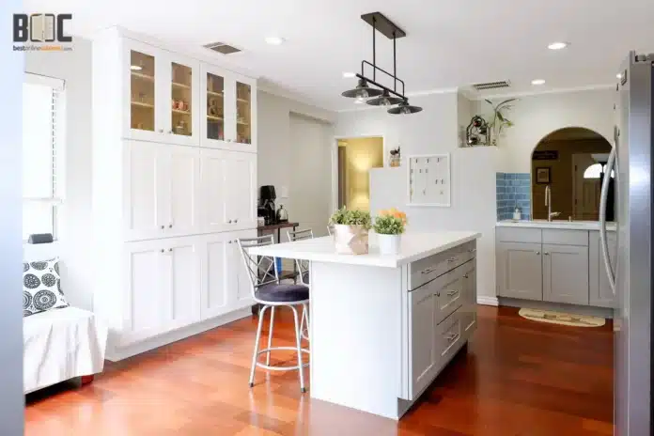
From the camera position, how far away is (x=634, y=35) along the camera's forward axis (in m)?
3.68

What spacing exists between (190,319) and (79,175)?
4.77 feet

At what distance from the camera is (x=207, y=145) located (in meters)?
4.27

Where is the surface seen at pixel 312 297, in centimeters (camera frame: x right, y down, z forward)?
(-9, 48, 293)

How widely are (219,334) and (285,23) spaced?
2.65 m

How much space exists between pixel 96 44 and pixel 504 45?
10.5ft

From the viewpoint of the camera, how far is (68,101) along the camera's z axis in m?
3.59

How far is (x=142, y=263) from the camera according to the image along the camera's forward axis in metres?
3.71

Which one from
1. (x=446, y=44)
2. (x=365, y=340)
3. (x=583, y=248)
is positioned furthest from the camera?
(x=583, y=248)

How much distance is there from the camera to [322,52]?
4078mm

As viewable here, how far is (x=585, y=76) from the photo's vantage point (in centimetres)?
496

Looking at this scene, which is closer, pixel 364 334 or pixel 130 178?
pixel 364 334

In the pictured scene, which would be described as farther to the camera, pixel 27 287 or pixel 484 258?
pixel 484 258

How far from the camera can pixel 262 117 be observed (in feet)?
17.8

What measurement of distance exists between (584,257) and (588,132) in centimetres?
154

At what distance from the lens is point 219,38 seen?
3.72m

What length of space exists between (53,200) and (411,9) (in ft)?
9.34

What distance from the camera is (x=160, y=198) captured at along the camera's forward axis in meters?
3.85

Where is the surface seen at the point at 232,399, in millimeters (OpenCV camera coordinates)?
(-571, 1100, 2922)

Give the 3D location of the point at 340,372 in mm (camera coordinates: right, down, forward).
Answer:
(80, 909, 2840)

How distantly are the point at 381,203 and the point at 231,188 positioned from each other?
7.26 feet

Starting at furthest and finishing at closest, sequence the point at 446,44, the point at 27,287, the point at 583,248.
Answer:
1. the point at 583,248
2. the point at 446,44
3. the point at 27,287
